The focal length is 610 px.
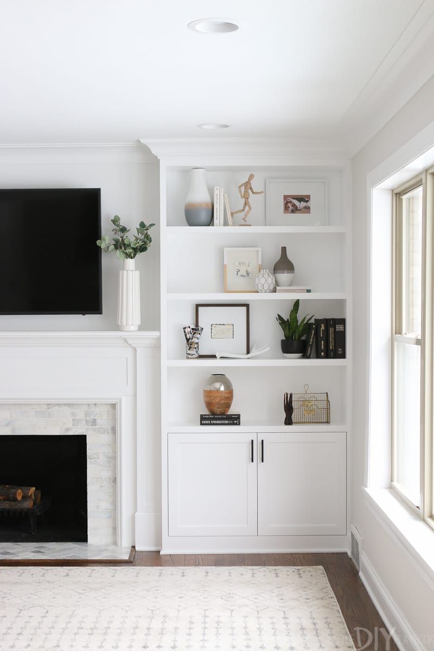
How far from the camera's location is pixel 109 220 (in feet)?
13.0

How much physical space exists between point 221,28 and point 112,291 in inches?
83.2

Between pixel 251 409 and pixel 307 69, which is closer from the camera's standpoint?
pixel 307 69

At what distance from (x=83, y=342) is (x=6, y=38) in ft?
6.34

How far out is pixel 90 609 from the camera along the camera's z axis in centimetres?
302

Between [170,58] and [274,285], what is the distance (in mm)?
1747

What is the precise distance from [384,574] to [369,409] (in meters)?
0.81

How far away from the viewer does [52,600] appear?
3.12m

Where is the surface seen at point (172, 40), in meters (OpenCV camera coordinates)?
(-0.16, -1.03, 2.21)

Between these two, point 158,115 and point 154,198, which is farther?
point 154,198

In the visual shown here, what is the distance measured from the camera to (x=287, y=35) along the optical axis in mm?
2170

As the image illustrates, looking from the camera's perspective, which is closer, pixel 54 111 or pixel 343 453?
pixel 54 111

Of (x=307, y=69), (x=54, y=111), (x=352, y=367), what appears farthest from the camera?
(x=352, y=367)

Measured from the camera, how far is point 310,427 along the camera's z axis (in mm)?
3779

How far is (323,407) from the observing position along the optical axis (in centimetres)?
391

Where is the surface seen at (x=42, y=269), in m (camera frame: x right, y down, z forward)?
(-1.10, -0.35, 3.84)

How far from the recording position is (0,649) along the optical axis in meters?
2.67

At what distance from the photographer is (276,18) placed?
2.04m

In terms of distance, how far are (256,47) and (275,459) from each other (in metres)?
2.40

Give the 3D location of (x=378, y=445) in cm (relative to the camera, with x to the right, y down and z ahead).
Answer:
(86, 64, 322)

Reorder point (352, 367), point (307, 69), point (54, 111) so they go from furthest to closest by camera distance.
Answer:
point (352, 367)
point (54, 111)
point (307, 69)

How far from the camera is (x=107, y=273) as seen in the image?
3.95 m

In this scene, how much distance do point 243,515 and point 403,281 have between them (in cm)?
175
